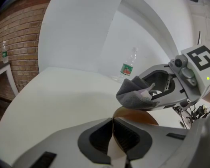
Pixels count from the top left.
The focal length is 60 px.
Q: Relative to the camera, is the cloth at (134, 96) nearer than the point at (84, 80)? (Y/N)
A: Y
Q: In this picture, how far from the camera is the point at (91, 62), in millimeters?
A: 367 millimeters
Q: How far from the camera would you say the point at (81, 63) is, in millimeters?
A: 356 millimeters
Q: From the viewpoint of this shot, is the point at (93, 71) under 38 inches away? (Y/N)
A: Y
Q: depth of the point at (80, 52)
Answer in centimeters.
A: 32.1 centimeters
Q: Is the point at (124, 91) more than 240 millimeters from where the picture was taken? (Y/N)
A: N
